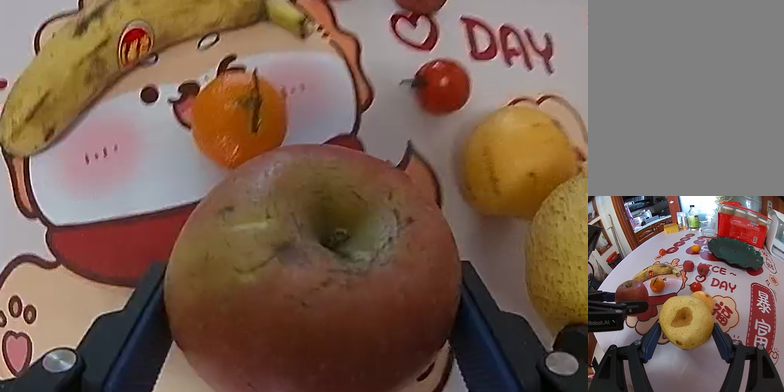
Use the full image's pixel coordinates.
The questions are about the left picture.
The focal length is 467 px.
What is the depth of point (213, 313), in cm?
8.3
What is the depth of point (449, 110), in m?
0.219
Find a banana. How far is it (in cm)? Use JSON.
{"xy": [134, 52], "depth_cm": 19.4}
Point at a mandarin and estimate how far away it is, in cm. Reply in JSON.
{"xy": [240, 119], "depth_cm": 17.1}
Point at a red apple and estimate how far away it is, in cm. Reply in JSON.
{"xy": [311, 290], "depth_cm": 8.2}
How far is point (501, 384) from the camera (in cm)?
7.4
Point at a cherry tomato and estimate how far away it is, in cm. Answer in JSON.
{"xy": [444, 85], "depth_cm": 21.3}
